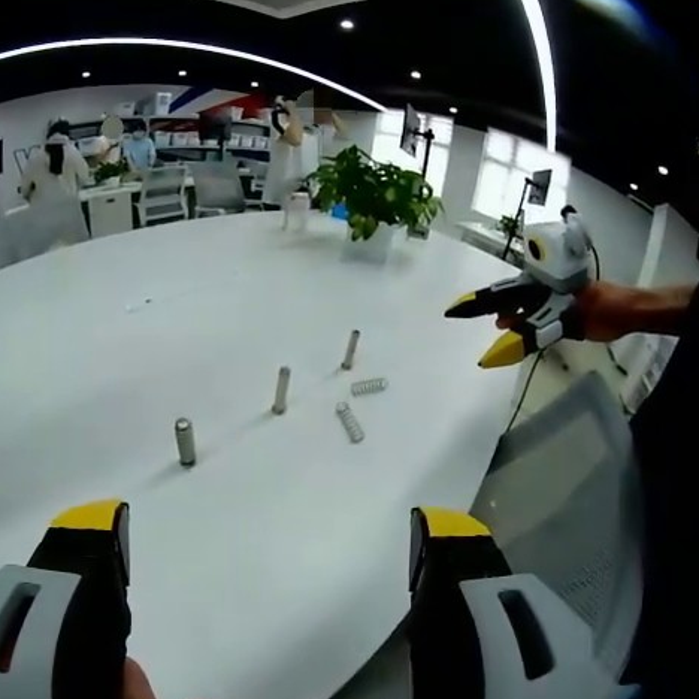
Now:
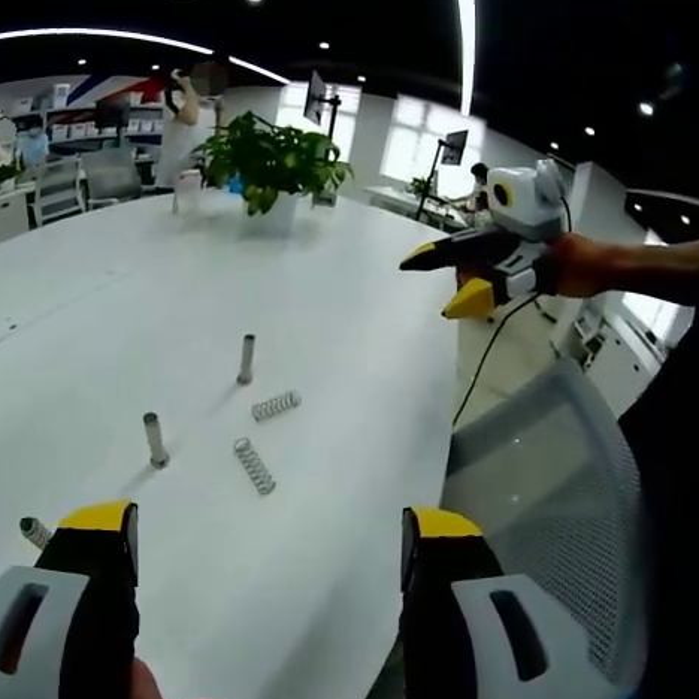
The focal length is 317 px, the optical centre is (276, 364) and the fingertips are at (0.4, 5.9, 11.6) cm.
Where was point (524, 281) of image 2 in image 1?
[552, 332]
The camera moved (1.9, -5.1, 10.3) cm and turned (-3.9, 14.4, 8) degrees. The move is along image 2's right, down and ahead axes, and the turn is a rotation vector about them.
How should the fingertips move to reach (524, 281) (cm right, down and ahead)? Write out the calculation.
Match in image 1: (552, 332)
Lens distortion: too large to triangulate
Depth by eye ≈ 20.5 cm
Right of the camera ≈ 21.6 cm
Down from the camera ≈ -7.3 cm
From the fingertips = (right, down, depth) - fingertips = (21.6, -7.3, 20.5) - (0.4, 5.9, 11.6) = (21.2, -13.2, 8.9) cm
Between the fingers? no
